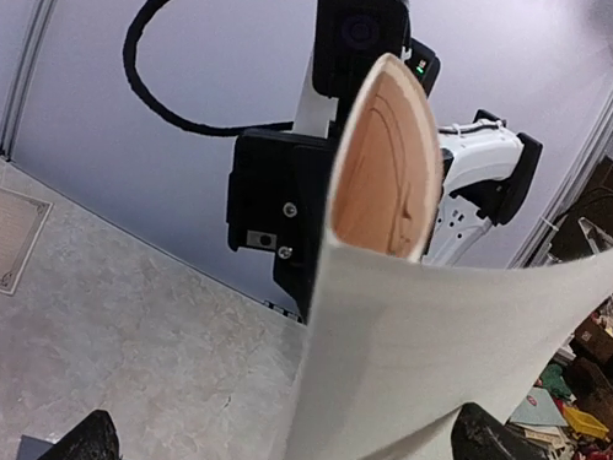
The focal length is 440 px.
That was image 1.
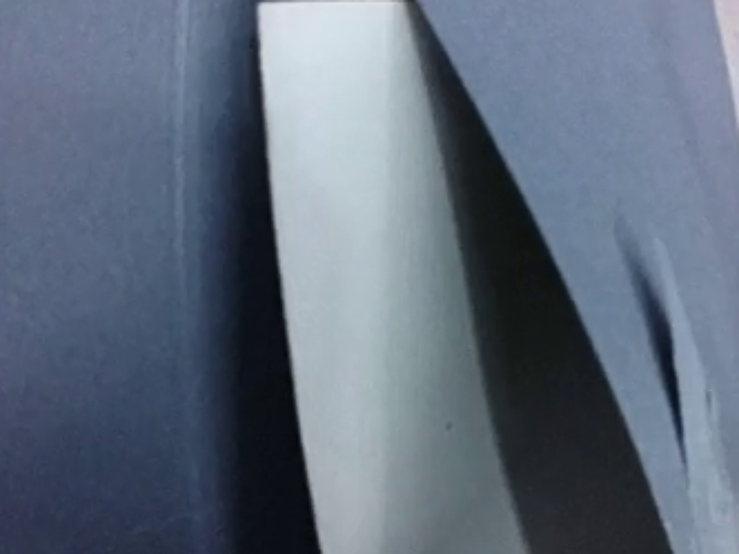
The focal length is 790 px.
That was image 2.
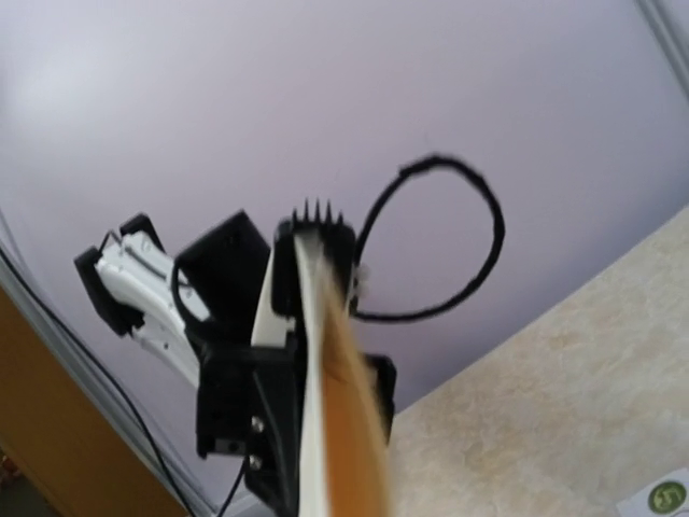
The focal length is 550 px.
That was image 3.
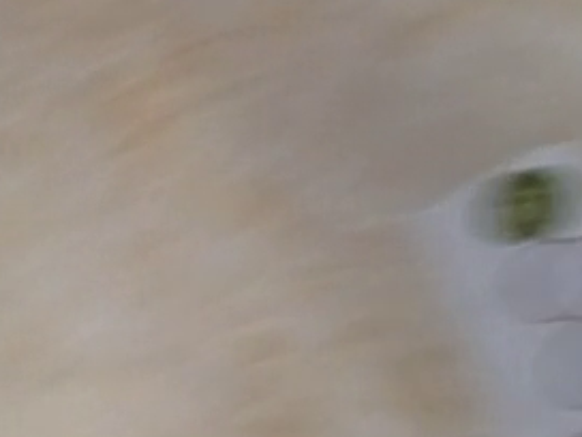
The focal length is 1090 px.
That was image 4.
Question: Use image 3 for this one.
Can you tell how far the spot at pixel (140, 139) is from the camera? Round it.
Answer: I'd say 0.75 metres.

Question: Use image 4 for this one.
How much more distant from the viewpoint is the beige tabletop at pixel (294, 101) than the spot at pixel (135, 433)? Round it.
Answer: It's 0.07 metres farther away.

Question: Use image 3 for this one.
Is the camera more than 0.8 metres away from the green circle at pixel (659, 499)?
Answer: no

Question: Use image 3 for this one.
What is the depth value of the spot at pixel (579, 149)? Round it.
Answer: The depth is 0.79 metres.

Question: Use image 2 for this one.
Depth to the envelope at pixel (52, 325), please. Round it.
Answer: Maybe 0.08 metres.

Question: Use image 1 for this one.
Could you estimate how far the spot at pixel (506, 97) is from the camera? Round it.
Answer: Maybe 0.66 metres.

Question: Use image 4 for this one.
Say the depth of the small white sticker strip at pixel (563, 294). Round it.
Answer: I'd estimate 0.37 metres.

